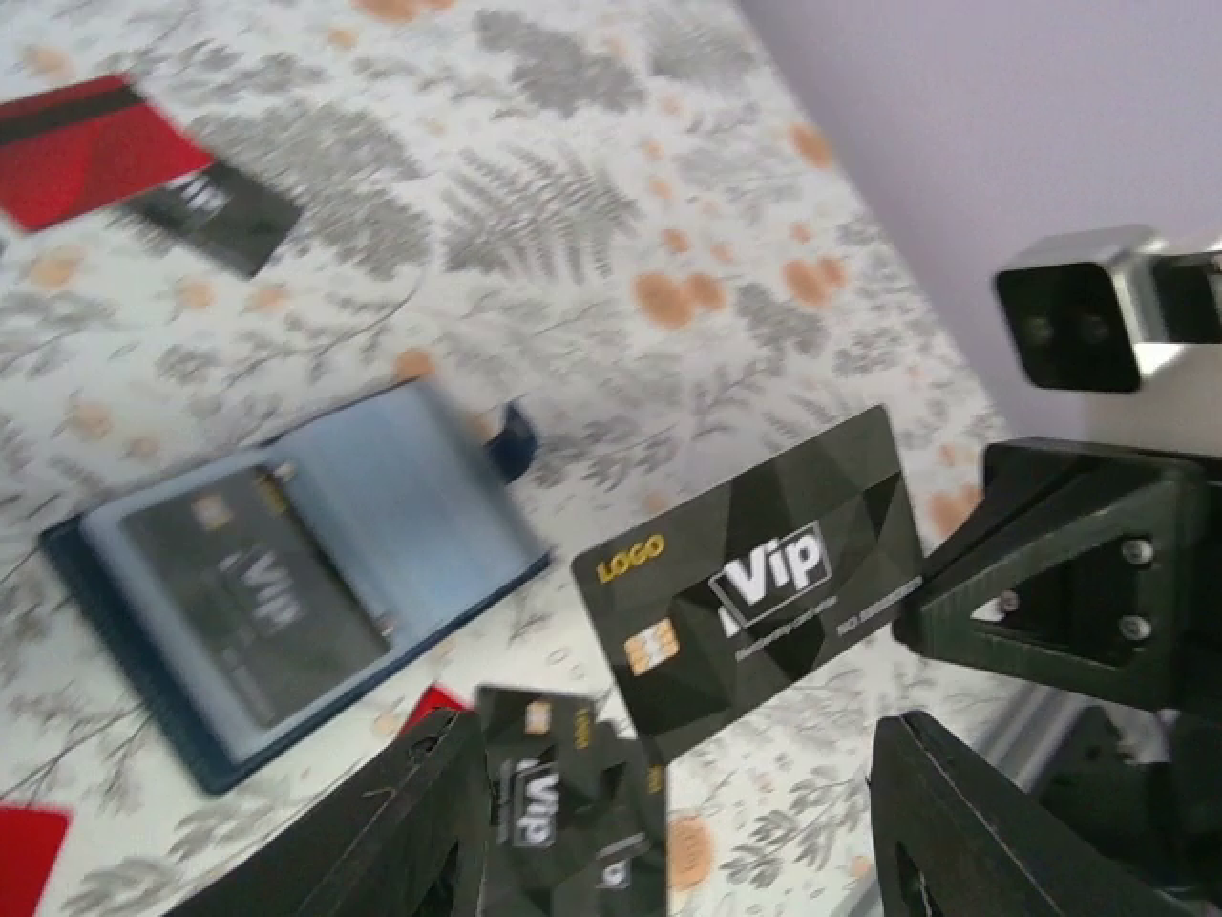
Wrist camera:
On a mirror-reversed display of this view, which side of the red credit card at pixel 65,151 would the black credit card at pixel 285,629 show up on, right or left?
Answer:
left
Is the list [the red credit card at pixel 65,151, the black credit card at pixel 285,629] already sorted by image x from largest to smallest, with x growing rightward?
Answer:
no
